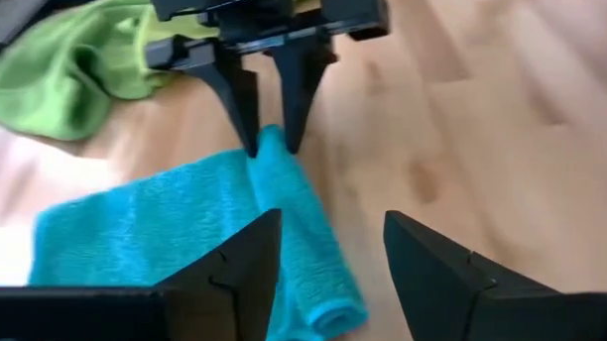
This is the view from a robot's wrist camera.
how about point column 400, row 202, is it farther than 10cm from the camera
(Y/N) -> Y
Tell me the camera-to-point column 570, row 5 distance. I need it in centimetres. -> 29.2cm
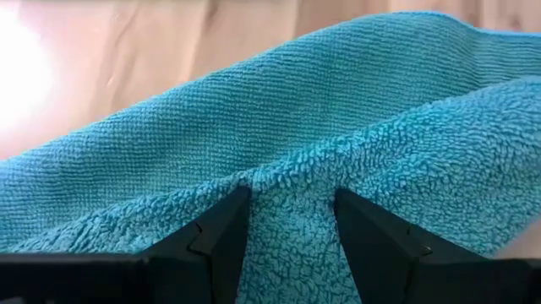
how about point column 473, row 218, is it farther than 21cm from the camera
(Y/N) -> N
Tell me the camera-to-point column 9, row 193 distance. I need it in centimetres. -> 10.1cm
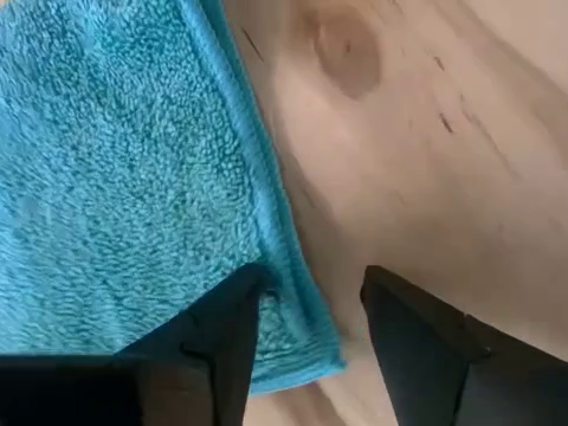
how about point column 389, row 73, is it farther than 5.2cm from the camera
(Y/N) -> Y
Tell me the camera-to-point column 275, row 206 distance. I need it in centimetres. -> 11.2cm
